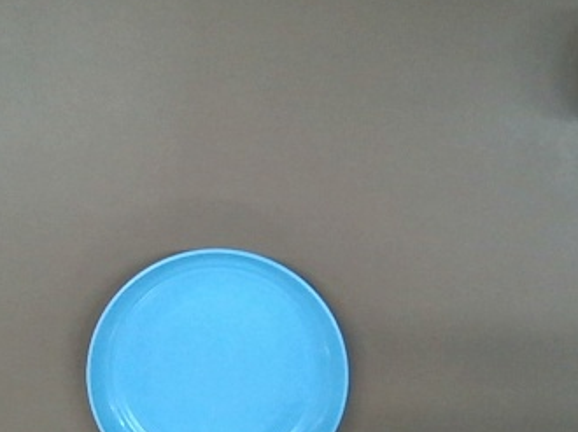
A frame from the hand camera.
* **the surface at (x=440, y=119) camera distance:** 21 in
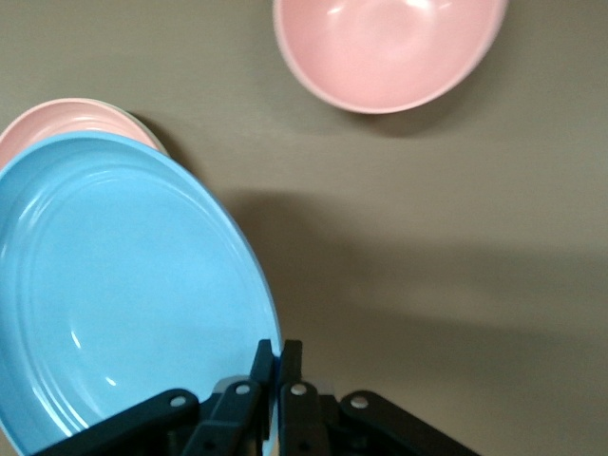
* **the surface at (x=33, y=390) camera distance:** 8 in
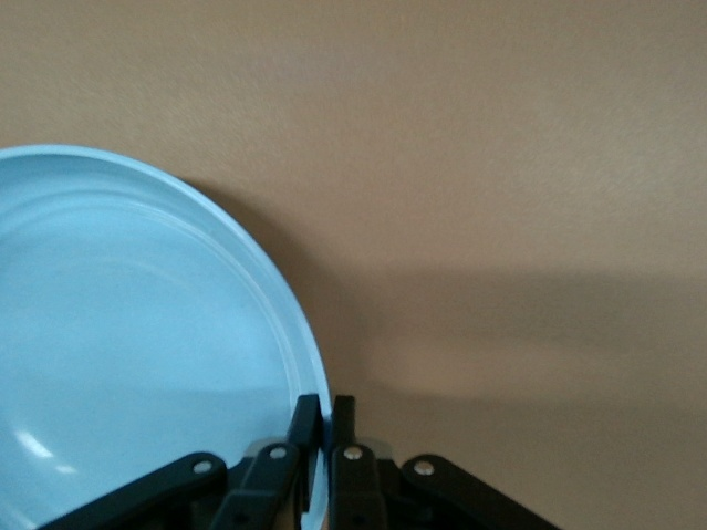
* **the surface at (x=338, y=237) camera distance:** 7 in
